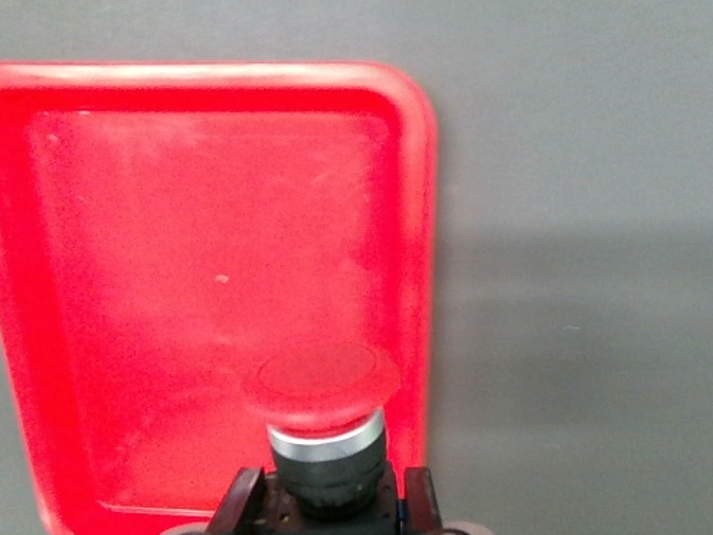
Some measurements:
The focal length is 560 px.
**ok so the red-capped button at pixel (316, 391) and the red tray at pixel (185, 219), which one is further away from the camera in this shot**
The red tray.

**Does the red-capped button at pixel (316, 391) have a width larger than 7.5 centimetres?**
No.

